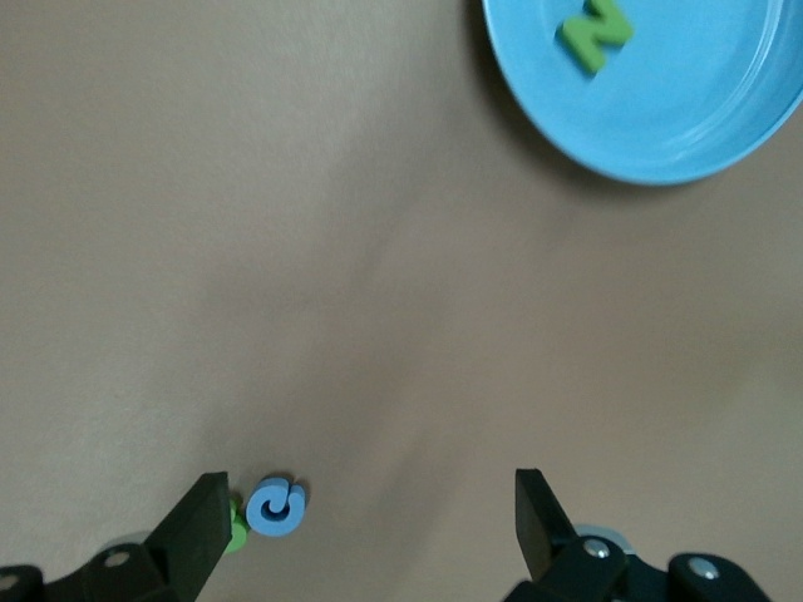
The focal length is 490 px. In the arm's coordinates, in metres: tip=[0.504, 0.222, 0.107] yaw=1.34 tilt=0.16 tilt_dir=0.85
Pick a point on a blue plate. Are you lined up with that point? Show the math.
Blue plate: pixel (700, 87)
Spot straight below the gripper: (354, 372)
Offset right in the picture ≈ 0.198 m
Offset up in the picture ≈ 0.154 m
Picture right, in the arm's axes = (cos(yaw), sin(yaw)) = (cos(1.34), sin(1.34)) = (0.229, 0.973)
Picture up, in the arm's axes = (-sin(yaw), cos(yaw)) = (-0.973, 0.229)
Move = offset right × picture right + offset up × picture up = 0.198 × (0.229, 0.973) + 0.154 × (-0.973, 0.229) = (-0.104, 0.228) m
New position = tip + move = (0.504, 0.222) + (-0.104, 0.228) = (0.400, 0.450) m
Length of the move = √((-0.104)² + 0.228²) = 0.251 m
Lined up (within 0.02 m)? 0.251 ≥ 0.02, so no
